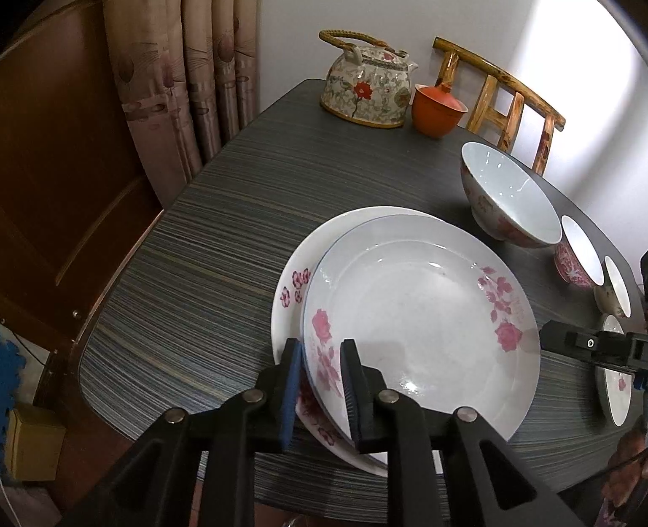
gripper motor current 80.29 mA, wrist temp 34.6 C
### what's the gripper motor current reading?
The gripper motor current is 80.29 mA.

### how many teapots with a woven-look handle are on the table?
There is one.

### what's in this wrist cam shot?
A dark wood-grain table with floral plates, several bowls, a patterned teapot and a small orange pot on it, plus black gripper jaws in the foreground and a wooden chair behind.

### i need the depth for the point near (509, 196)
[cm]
~26 cm

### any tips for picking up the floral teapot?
Lift it slowly by the top handle and keep it upright, since it looks breakable and may have a loose lid.

